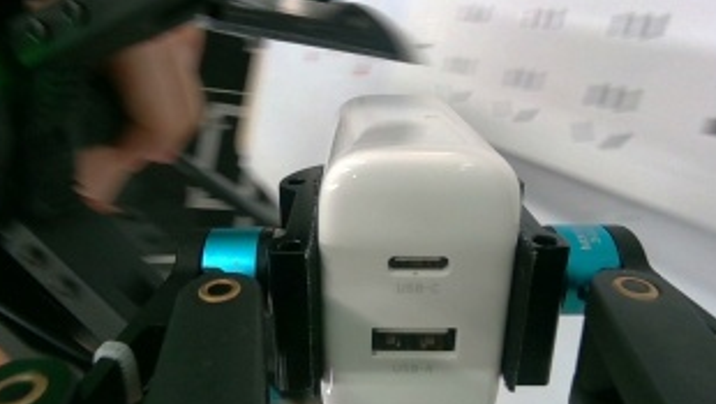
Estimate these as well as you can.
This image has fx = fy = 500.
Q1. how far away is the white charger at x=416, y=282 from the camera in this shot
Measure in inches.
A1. That's 3.2 inches.

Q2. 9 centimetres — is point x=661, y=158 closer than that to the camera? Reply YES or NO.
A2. NO

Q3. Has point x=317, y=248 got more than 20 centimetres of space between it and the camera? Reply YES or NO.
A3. NO

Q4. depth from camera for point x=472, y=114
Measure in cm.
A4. I'd estimate 23.3 centimetres.

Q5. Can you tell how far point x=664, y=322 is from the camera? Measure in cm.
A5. 6.5 centimetres from the camera.

